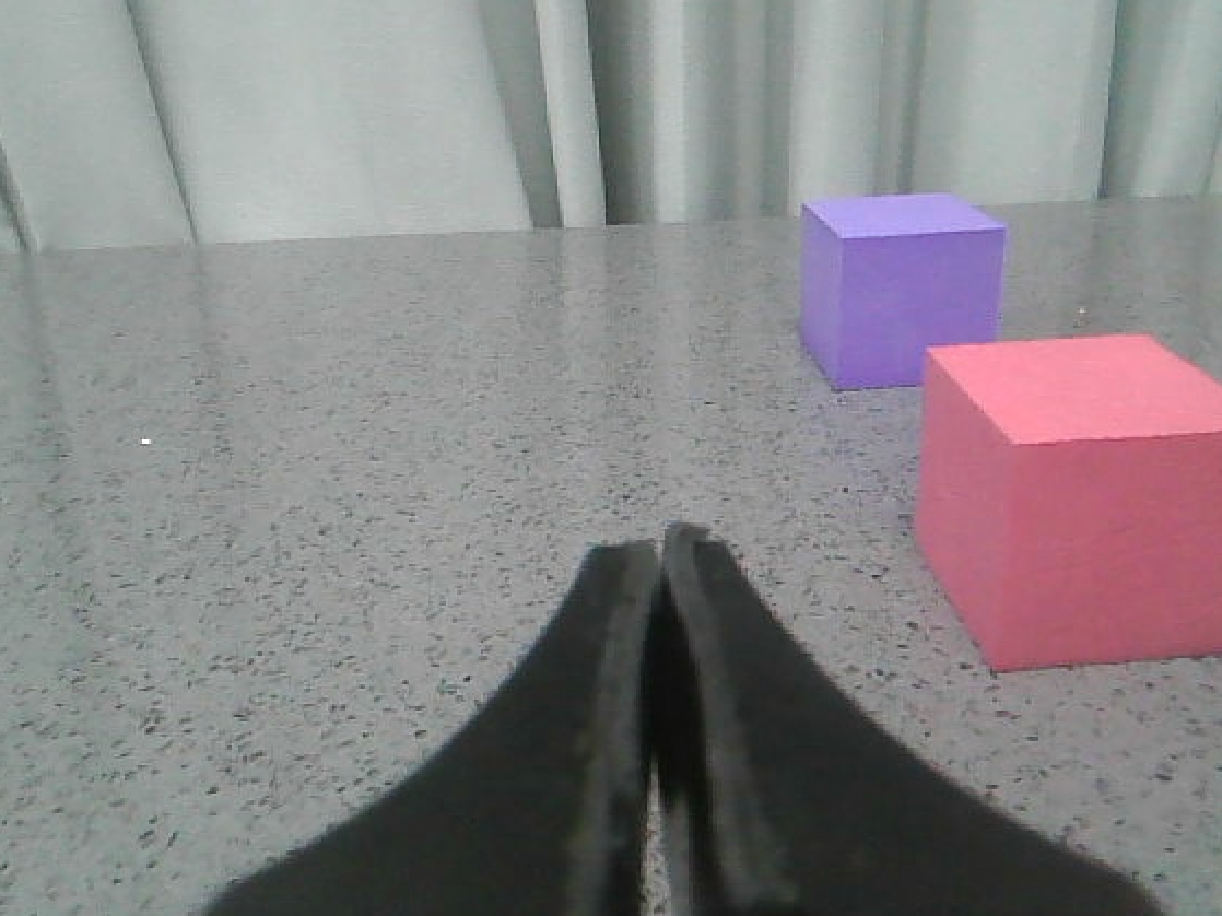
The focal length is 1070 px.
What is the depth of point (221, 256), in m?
0.610
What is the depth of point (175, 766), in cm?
23.0
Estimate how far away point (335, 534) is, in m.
0.318
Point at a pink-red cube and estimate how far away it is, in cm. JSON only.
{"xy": [1098, 479], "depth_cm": 23.2}
